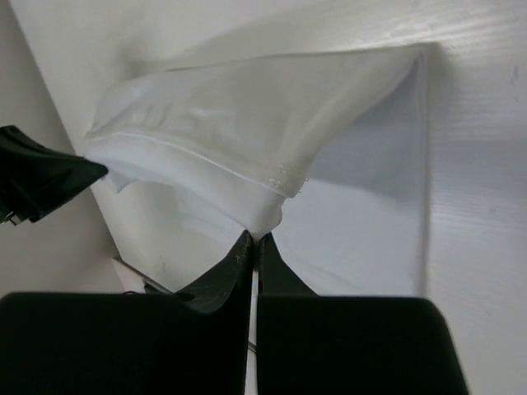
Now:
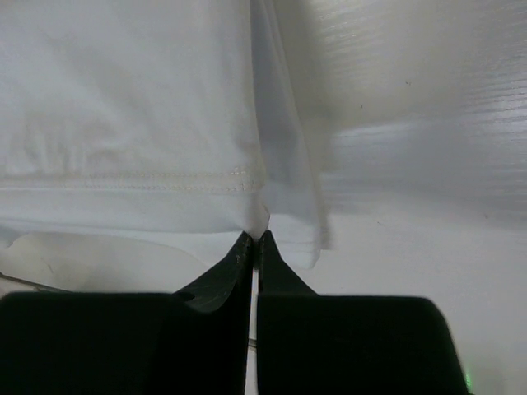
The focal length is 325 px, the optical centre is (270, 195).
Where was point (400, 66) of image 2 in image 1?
out of view
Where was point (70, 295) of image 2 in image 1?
on the gripper
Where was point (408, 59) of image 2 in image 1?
out of view
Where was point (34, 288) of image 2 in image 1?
[142, 280]
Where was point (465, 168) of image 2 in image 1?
out of view
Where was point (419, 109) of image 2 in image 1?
out of view
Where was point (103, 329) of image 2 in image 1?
on the gripper
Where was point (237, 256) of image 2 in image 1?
on the gripper
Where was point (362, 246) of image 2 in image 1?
[468, 331]
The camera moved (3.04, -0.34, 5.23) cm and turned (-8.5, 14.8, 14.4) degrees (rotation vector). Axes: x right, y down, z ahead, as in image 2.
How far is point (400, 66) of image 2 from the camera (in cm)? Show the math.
Same point in image 1: out of view, so can't triangulate
Depth: about 13.0 cm
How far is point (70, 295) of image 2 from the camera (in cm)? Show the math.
Same point in image 1: it moves with the camera, so can't triangulate
Depth: about 3.4 cm
